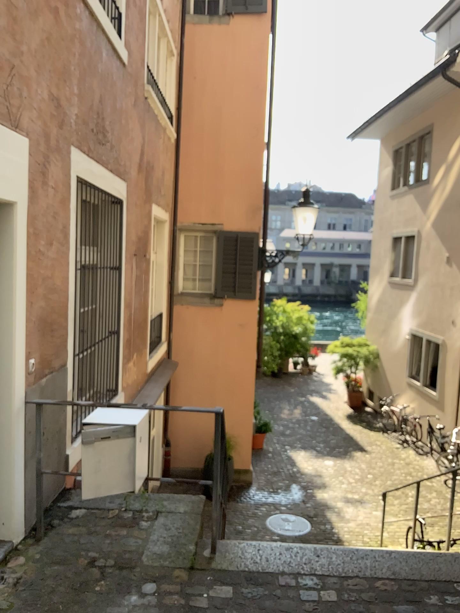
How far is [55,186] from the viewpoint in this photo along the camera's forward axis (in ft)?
11.5

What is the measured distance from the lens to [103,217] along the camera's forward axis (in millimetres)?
4652

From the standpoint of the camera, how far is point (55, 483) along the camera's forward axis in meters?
3.69

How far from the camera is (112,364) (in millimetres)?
4895

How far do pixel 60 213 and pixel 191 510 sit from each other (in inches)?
89.3

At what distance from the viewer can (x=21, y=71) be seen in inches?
114

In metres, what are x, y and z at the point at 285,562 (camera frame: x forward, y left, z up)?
(3.08, -0.32, -1.54)

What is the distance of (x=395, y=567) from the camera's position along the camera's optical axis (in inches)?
121

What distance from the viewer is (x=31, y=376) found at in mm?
3252

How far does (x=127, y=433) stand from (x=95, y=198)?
7.84ft

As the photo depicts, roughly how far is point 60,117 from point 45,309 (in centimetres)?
131

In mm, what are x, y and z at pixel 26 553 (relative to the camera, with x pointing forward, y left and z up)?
(3070, 1217, -1479)

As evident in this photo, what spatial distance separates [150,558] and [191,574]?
0.93ft

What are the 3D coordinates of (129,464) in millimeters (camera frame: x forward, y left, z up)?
(2857, 563, -885)

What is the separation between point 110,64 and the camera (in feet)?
15.4

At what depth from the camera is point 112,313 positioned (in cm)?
490

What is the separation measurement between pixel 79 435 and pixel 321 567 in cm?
161
